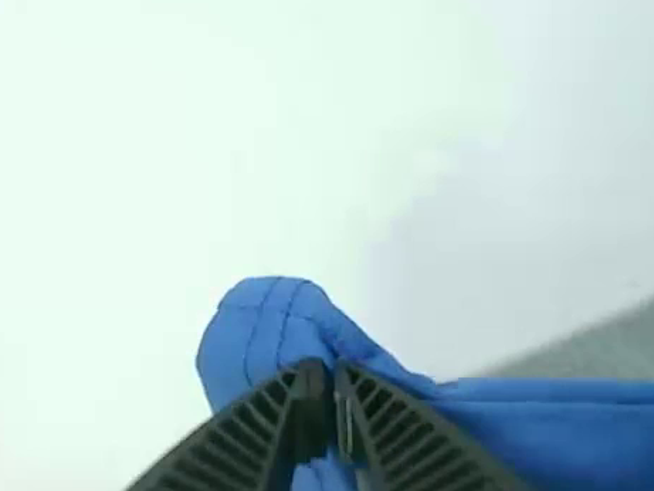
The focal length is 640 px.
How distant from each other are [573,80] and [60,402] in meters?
0.416

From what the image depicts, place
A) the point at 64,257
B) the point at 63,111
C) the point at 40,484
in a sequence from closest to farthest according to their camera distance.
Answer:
the point at 63,111
the point at 64,257
the point at 40,484

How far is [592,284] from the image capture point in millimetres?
514

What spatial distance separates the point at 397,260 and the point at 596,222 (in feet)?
0.527

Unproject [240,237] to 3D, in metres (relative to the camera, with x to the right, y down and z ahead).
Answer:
(-0.057, -0.005, 0.427)

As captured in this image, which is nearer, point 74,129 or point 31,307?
point 74,129

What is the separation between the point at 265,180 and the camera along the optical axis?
413 millimetres

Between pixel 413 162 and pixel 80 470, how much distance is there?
33.6 centimetres

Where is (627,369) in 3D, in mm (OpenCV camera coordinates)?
(234, 97, 485)

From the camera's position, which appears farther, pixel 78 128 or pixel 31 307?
pixel 31 307

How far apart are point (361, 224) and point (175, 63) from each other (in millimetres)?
158

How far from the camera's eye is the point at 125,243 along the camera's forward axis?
410 millimetres

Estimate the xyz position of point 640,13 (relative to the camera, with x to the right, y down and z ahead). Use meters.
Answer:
(0.207, -0.153, 0.417)

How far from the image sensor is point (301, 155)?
411 millimetres

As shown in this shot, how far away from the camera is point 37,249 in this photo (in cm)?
39.8

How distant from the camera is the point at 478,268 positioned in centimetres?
48.4

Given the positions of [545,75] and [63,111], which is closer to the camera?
[63,111]

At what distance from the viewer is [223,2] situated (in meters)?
0.361

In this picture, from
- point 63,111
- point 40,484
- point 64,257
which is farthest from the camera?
point 40,484

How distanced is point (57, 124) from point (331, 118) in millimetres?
157

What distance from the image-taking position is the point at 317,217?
1.425 feet

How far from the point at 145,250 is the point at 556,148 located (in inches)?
11.39

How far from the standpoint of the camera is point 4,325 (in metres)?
0.417
